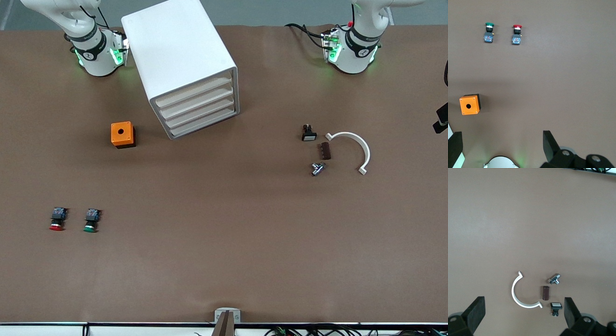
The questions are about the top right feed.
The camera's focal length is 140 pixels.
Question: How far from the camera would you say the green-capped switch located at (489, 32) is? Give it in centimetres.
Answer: 58.9cm.

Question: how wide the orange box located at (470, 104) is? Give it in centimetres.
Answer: 8.3cm.

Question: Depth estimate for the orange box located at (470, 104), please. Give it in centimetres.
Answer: 60.3cm.

